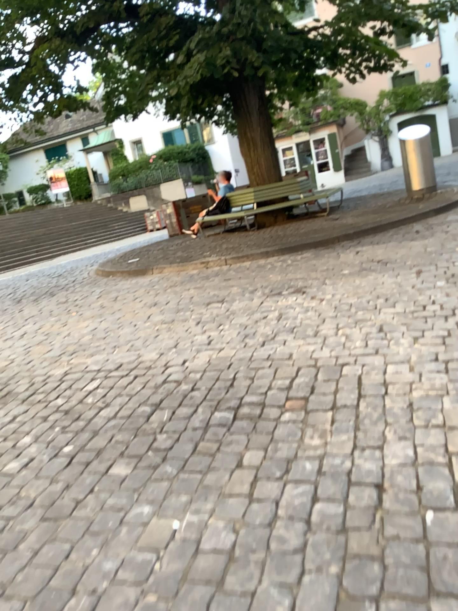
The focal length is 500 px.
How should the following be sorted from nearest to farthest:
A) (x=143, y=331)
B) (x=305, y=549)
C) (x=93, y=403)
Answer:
1. (x=305, y=549)
2. (x=93, y=403)
3. (x=143, y=331)

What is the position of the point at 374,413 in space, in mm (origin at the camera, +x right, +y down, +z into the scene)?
(704, 547, 2396)

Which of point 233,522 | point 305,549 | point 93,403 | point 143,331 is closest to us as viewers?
point 305,549

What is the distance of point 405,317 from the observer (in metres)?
3.52

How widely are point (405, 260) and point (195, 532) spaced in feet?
12.6

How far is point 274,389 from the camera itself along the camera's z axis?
2.86m

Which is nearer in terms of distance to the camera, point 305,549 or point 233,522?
point 305,549

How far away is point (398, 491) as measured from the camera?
184 cm

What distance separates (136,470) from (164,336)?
195cm

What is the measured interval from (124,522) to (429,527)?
1115 millimetres

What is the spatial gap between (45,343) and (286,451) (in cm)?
321

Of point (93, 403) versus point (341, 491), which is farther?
point (93, 403)

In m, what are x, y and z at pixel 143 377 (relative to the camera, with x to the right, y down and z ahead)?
(-0.58, 0.53, 3.39)

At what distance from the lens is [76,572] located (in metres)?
1.73

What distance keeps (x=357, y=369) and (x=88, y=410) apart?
163cm

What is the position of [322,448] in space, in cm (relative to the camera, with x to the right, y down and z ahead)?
(41, 66, 219)

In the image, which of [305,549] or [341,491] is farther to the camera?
[341,491]

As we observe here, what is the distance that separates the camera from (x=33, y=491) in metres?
2.29

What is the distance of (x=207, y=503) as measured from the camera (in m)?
1.97

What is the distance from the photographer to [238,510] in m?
1.90

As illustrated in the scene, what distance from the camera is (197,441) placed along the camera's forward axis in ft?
8.03

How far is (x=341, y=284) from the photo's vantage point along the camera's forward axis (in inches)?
184

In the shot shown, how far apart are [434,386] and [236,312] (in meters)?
2.17
